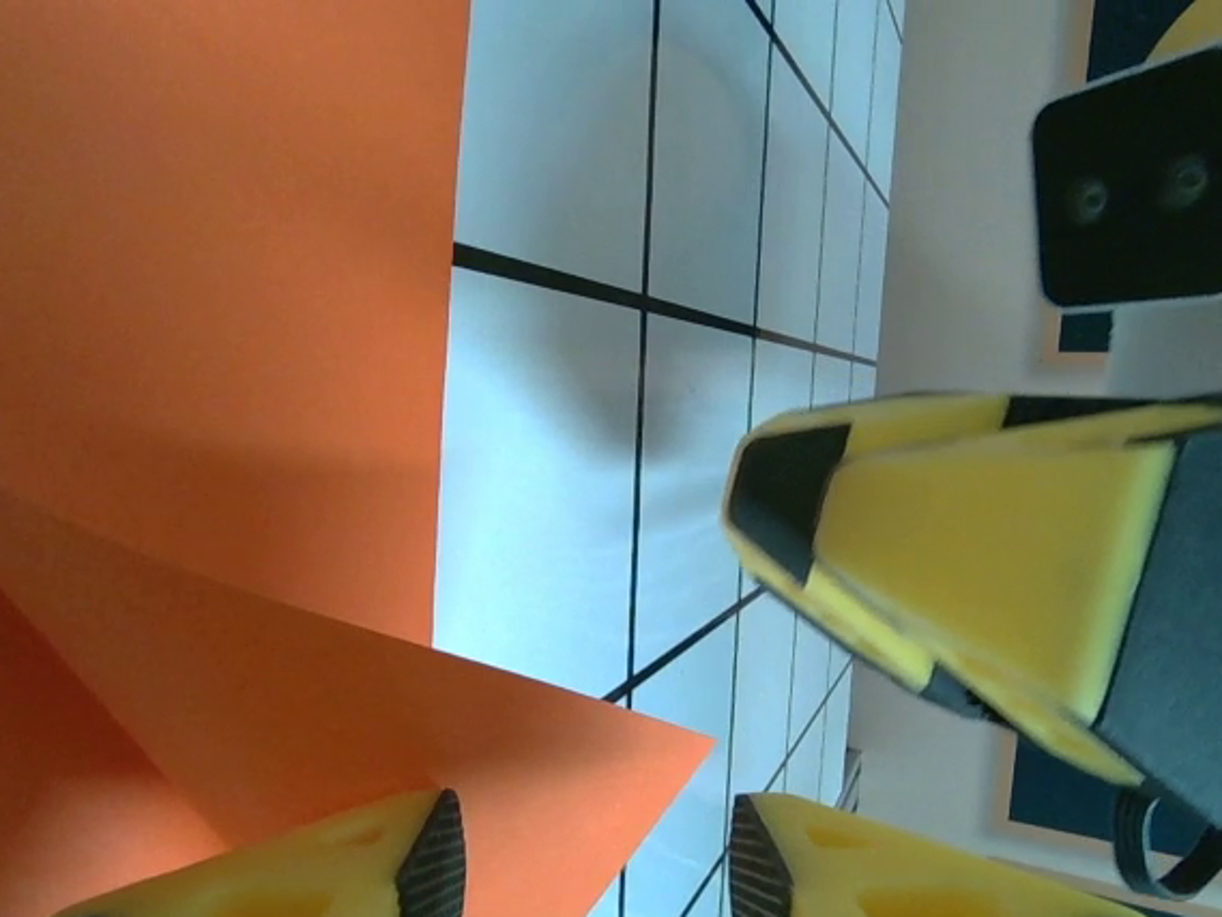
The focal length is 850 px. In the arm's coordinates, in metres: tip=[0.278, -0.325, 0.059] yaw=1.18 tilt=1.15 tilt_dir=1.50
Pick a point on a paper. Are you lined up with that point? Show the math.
Paper: pixel (181, 323)
Spot straight below the gripper: (265, 746)
Error right in the picture: about -0.009 m
Error up in the picture: about 0.056 m
Picture right, in the arm's axes = (cos(yaw), sin(yaw)) = (cos(1.18), sin(1.18)) = (0.381, 0.925)
Picture up, in the arm's axes = (-sin(yaw), cos(yaw)) = (-0.925, 0.381)
Move = error right * picture right + error up * picture up = -0.009 * (0.381, 0.925) + 0.056 * (-0.925, 0.381) = (-0.055, 0.013) m
Goal = tip + move = (0.278, -0.325) + (-0.055, 0.013) = (0.223, -0.312) m
Length of the move = sqrt((-0.055)^2 + 0.013^2) = 0.057 m
Lined up (within 0.02 m)? 0.057 >= 0.02, so no
